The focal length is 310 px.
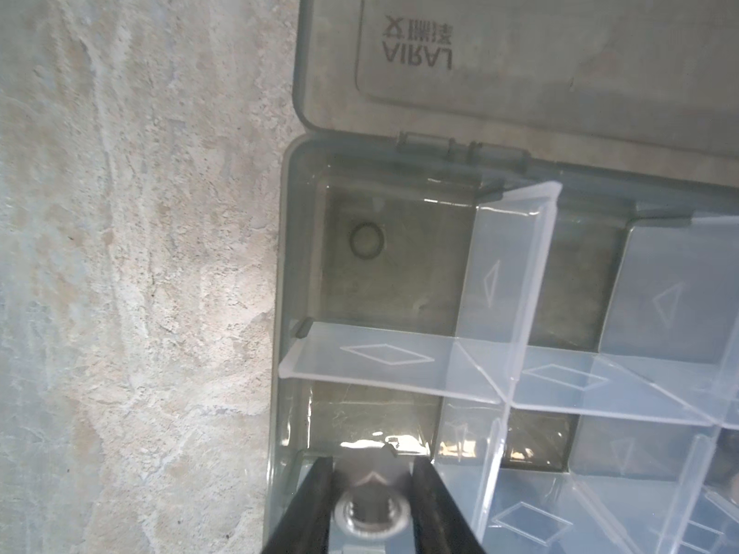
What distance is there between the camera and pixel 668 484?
0.357ft

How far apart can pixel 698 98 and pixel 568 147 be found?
0.193 feet

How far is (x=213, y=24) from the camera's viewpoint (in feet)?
0.434

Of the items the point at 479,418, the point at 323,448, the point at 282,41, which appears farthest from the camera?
the point at 323,448

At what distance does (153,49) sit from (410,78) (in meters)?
0.106

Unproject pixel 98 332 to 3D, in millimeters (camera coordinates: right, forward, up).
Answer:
(-129, 148, -25)

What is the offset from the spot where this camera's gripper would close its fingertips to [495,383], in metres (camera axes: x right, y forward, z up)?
(0.042, 0.010, 0.023)

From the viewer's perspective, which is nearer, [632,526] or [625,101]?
[632,526]

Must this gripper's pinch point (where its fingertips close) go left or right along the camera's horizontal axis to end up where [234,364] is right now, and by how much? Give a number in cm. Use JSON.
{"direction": "left", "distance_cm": 6.7}

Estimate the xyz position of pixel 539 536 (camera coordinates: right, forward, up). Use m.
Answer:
(0.070, 0.121, -0.100)

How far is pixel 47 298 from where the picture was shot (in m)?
0.145

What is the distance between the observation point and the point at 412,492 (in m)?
0.080

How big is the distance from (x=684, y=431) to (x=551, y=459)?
6.9 centimetres

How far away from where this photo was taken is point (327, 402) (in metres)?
0.154

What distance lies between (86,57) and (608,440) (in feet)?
0.890

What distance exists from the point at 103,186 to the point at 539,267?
0.176m

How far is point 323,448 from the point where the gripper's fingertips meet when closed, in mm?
76

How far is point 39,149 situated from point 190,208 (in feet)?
0.212

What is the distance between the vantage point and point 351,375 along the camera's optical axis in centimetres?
9.6

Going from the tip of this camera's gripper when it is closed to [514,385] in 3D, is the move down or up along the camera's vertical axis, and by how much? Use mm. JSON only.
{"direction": "up", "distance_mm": 25}

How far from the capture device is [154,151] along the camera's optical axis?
138mm

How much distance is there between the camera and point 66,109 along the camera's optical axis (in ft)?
0.442

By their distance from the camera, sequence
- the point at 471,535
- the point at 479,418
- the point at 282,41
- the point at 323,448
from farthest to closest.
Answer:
the point at 323,448, the point at 282,41, the point at 479,418, the point at 471,535

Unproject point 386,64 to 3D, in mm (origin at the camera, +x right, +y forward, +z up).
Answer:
(7, 135, 83)

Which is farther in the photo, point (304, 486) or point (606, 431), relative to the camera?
point (606, 431)

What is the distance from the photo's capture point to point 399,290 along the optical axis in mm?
147
